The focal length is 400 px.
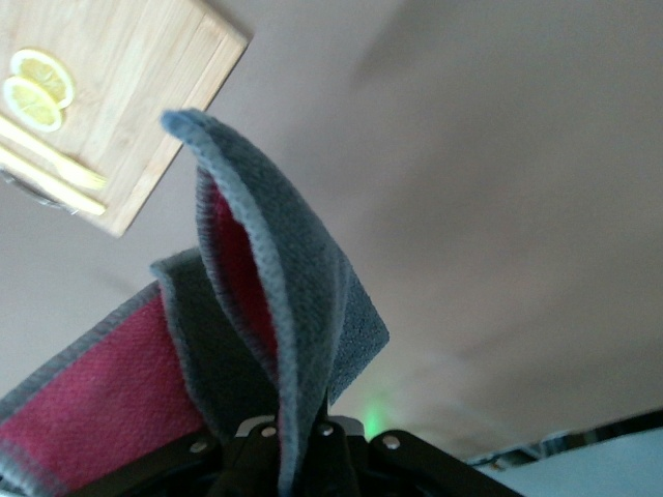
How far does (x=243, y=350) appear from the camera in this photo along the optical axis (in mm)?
165

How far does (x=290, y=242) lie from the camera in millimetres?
114

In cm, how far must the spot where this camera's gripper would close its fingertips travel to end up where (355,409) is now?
68.8

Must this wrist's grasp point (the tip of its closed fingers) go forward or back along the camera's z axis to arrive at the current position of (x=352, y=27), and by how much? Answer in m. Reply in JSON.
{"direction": "forward", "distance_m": 0.191}

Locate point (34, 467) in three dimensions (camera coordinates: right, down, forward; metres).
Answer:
(-0.102, 0.074, 0.135)

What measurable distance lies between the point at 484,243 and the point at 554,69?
0.205m

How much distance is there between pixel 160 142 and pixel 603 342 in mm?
647

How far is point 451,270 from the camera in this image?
52.6 centimetres

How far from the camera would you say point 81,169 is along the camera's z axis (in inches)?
18.94

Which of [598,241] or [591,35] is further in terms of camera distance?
[598,241]

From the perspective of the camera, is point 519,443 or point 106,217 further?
point 519,443

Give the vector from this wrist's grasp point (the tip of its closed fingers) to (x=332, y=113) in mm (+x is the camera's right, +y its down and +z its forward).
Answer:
(9, -200, 246)

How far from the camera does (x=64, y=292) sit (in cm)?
66.9

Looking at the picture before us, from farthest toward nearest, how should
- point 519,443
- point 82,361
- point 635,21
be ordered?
point 519,443
point 635,21
point 82,361

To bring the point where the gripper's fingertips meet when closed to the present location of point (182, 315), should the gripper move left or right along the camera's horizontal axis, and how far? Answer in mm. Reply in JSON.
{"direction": "left", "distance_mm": 49}

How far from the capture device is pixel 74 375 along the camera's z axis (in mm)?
148

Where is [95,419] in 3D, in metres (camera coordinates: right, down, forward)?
(-0.087, 0.062, 0.144)

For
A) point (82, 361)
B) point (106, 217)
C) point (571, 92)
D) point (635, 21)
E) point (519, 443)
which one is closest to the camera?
point (82, 361)

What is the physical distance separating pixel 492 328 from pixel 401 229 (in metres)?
0.224

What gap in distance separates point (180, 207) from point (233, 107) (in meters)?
0.164

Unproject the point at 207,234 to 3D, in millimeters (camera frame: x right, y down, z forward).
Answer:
(-43, -5, 136)

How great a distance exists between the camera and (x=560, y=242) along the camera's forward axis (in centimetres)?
47.5

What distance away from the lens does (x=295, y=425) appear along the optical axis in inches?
4.25

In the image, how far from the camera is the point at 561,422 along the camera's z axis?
28.69 inches

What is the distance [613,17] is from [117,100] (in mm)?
464

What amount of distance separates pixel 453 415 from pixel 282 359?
756mm

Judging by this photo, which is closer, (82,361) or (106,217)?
(82,361)
